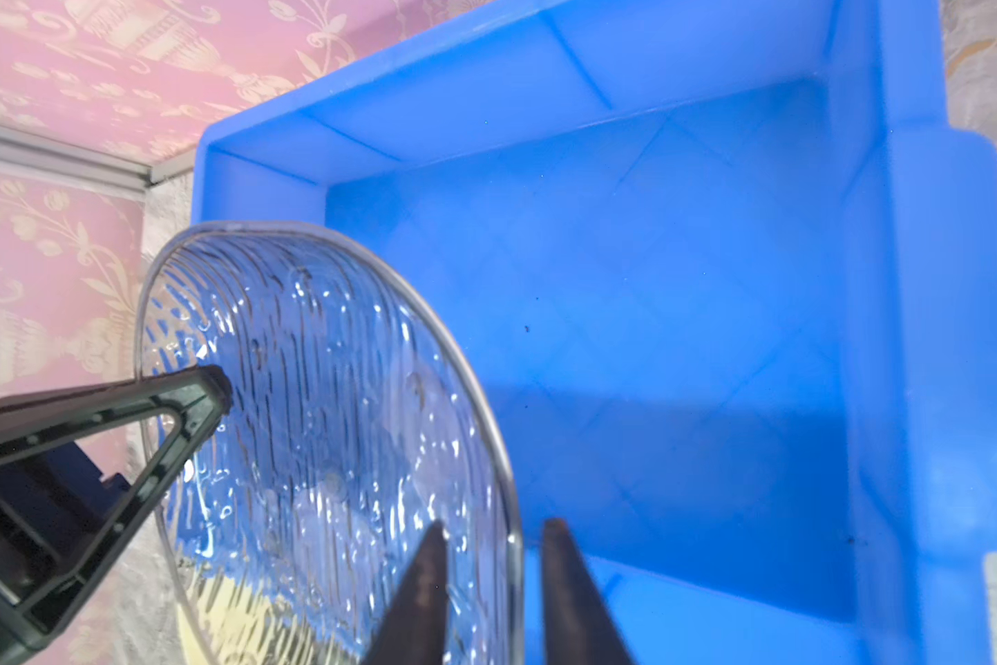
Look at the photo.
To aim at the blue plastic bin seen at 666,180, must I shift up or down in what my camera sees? Looks like up.
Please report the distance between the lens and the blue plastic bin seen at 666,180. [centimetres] About 23.3 cm from the camera.
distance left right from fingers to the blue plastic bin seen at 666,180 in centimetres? Approximately 8.6 cm right.
